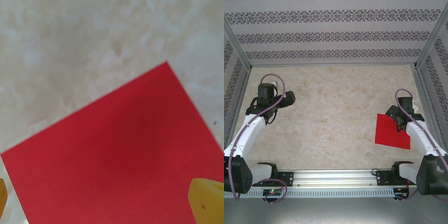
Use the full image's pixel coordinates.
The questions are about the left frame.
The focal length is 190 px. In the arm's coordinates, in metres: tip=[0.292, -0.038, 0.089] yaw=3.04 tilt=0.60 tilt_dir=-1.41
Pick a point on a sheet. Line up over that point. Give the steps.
Sheet: at (120, 157)
Going straight down, the gripper lands at: (112, 165)
Error right in the picture ≈ 0.007 m
Error up in the picture ≈ 0.007 m
Picture right, in the arm's axes = (cos(yaw), sin(yaw)) = (cos(3.04), sin(3.04)) = (-0.995, 0.101)
Picture up, in the arm's axes = (-sin(yaw), cos(yaw)) = (-0.101, -0.995)
Move = error right × picture right + error up × picture up = 0.007 × (-0.995, 0.101) + 0.007 × (-0.101, -0.995) = (-0.008, -0.006) m
Target = tip + move = (0.292, -0.038) + (-0.008, -0.006) = (0.284, -0.044) m
Length of the move = √((-0.008)² + (-0.006)²) = 0.010 m
Already lined up (within 0.02 m)? 0.010 < 0.02, so yes
